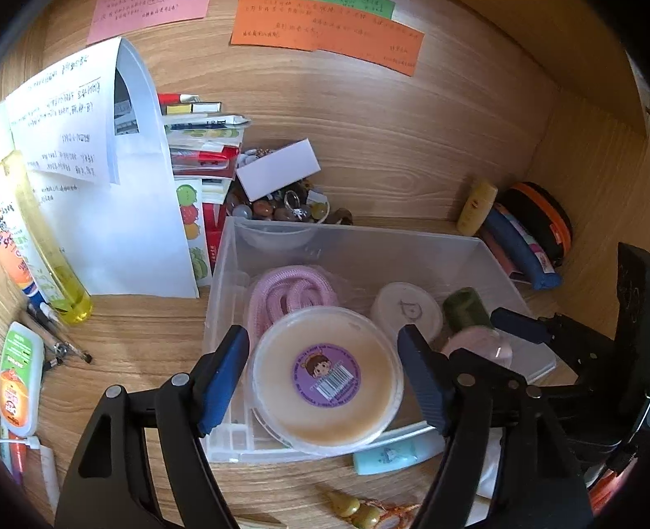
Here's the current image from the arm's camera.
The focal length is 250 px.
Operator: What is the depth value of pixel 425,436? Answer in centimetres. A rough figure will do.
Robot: The depth is 14 cm.
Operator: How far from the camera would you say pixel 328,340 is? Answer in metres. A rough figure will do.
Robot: I'd say 0.10 m.
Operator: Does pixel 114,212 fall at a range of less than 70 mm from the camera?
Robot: no
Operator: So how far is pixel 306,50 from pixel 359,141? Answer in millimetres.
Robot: I get 129 mm.
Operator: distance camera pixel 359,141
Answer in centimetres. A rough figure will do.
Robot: Depth: 28 cm.
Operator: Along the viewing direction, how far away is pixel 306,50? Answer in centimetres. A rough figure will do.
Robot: I'd say 19 cm.
